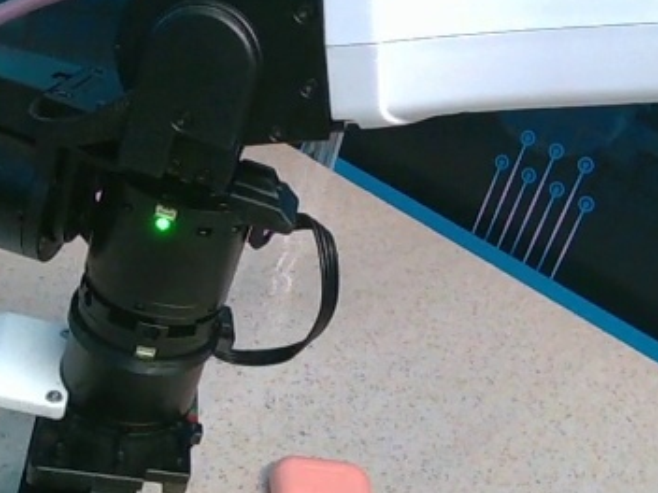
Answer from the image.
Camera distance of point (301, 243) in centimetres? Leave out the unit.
72.1

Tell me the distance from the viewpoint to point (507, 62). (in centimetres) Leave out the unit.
22.0

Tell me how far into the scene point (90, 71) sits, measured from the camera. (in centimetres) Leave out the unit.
26.5

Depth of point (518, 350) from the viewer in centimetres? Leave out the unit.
66.1

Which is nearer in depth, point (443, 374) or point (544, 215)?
point (443, 374)

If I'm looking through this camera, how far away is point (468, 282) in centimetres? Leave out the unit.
75.7

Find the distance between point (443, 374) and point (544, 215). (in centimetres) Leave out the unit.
31.9

